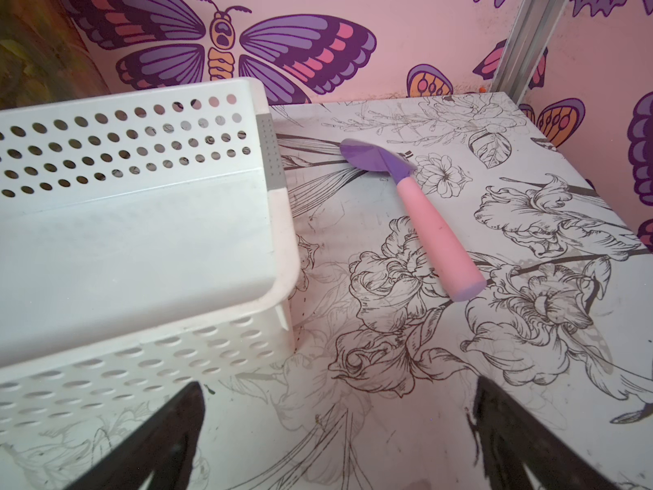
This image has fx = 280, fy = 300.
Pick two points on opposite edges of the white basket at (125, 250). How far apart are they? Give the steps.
Actual size ≈ 22.0 cm
Edge pixels: (88, 98), (133, 404)
Size in pixels = sqrt((133 - 88)^2 + (404 - 98)^2) = 309 px
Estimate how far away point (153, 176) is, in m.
0.271
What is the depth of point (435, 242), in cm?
19.9
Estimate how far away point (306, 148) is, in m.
0.313
